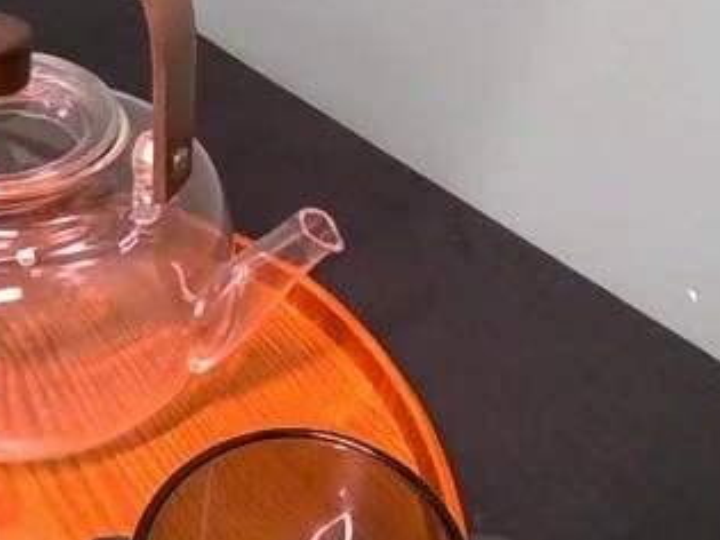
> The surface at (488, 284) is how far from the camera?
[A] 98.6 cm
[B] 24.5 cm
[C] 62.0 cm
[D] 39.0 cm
[D] 39.0 cm
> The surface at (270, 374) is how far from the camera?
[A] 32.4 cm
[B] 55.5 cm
[A] 32.4 cm
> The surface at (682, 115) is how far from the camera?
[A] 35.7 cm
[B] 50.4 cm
[A] 35.7 cm
